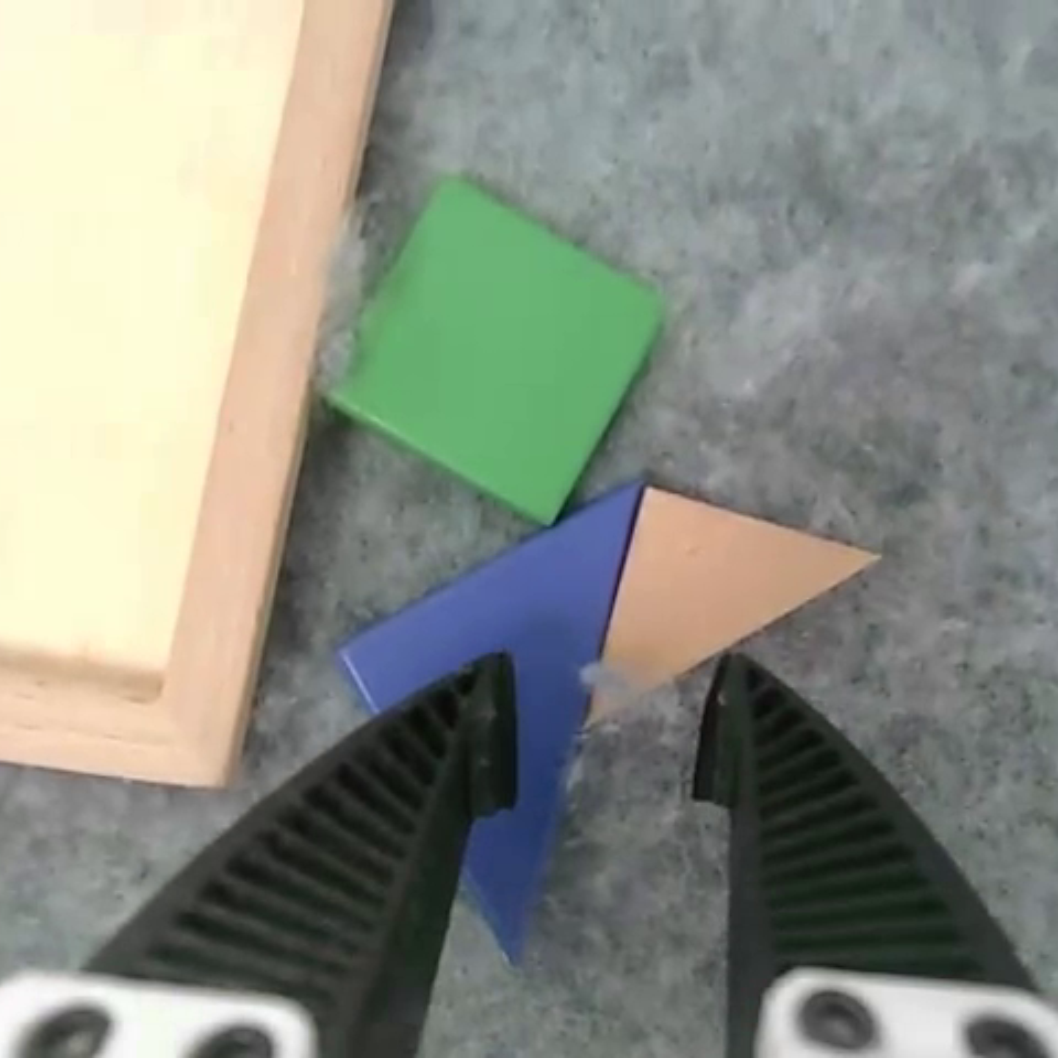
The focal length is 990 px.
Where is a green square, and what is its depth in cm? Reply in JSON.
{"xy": [503, 340], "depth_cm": 13.7}
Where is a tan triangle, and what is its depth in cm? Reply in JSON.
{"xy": [713, 574], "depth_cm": 13.9}
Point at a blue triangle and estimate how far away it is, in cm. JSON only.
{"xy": [536, 605], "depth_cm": 13.6}
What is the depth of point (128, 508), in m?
0.136
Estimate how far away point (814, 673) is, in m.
0.148
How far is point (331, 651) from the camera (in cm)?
13.9
